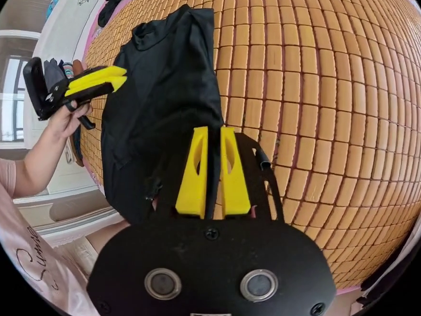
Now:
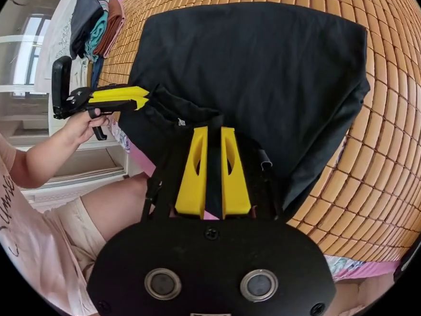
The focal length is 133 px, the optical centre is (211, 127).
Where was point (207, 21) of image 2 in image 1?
[136, 130]
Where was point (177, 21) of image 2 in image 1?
[119, 121]
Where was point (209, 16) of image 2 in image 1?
[136, 125]
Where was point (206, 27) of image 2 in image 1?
[136, 136]
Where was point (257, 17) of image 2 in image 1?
[162, 135]
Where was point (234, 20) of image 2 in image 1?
[150, 136]
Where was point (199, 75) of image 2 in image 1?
[139, 177]
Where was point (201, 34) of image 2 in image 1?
[134, 142]
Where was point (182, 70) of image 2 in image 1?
[130, 169]
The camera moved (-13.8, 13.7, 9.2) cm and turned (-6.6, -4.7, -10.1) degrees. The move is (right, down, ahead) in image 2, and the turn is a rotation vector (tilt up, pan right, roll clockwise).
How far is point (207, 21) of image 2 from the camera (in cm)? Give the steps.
Same point in image 1: (136, 130)
Lens distortion: too large to triangulate
Estimated depth ≈ 19.8 cm
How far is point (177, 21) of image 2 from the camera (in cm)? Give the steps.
Same point in image 1: (119, 121)
Lens distortion: too large to triangulate
Estimated depth ≈ 23.5 cm
